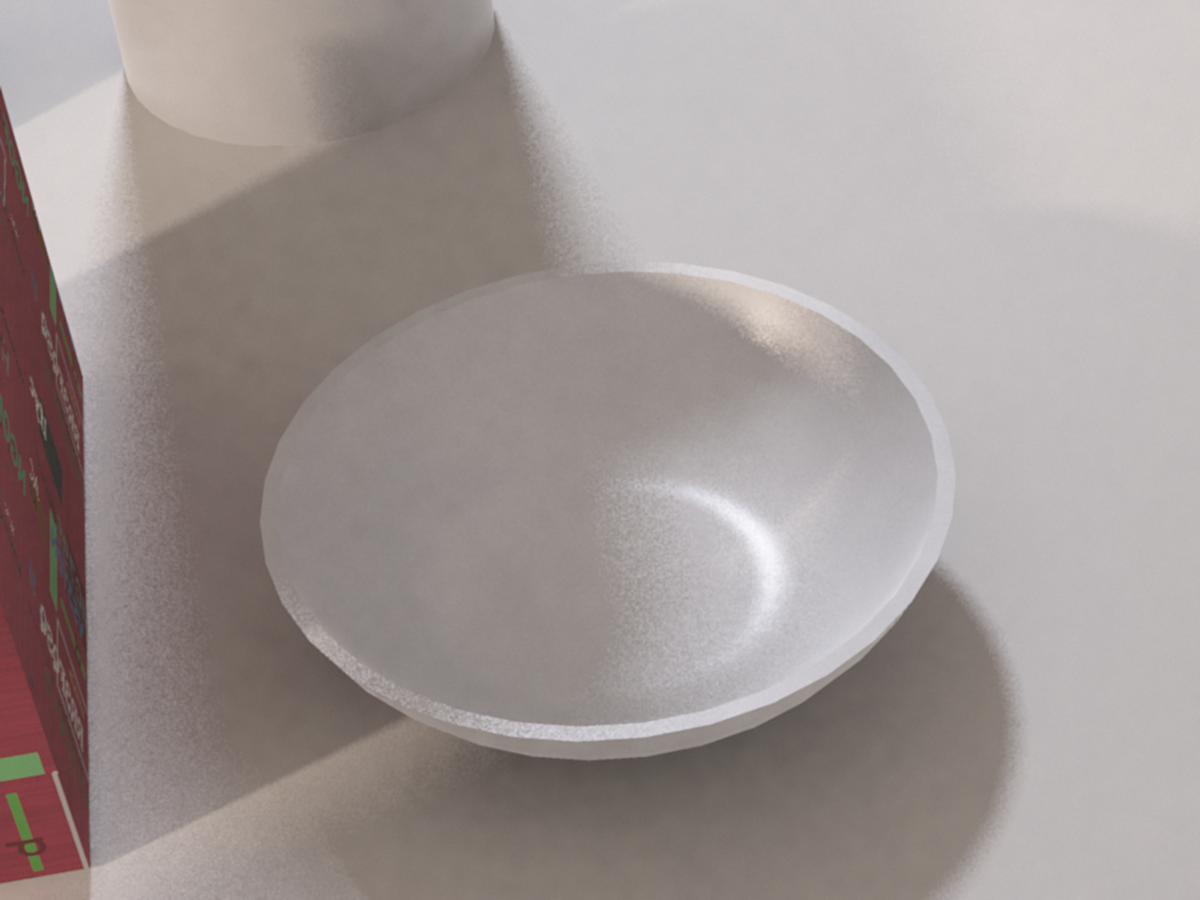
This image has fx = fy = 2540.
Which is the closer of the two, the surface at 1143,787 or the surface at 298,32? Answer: the surface at 1143,787
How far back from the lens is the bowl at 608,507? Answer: approx. 46.9 centimeters
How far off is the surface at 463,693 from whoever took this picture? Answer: approx. 43.3 centimeters
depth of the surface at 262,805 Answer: approx. 42.8 centimeters
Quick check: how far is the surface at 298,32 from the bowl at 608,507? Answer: approx. 14.5 centimeters
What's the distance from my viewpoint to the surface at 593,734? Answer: approx. 39.3 centimeters
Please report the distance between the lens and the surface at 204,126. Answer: approx. 57.2 centimeters
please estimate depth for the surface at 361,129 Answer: approx. 57.0 centimeters
